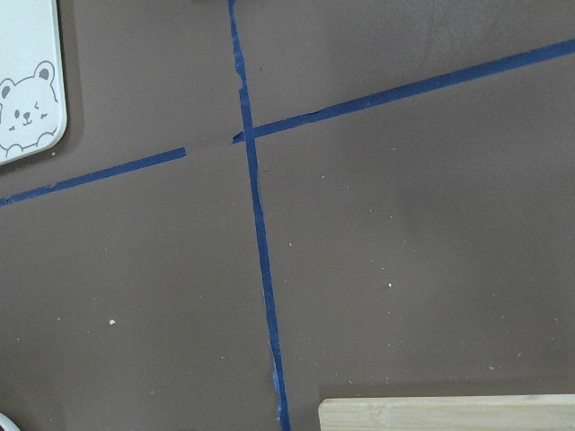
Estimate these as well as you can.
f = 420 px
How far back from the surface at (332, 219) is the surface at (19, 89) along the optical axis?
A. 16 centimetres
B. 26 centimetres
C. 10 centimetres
A
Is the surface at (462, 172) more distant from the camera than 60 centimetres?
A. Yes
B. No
B
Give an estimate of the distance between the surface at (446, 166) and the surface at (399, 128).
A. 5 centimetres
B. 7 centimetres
A
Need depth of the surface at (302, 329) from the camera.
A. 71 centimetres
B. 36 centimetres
B
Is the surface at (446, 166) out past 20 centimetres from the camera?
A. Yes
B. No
A
